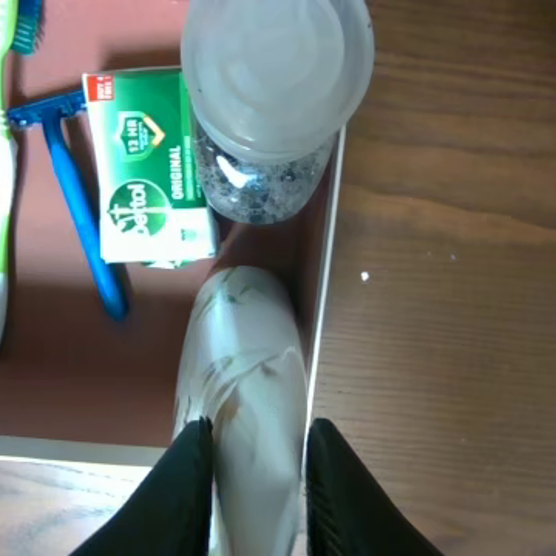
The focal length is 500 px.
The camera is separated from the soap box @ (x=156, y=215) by 23.4 cm.
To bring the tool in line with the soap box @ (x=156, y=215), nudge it left.
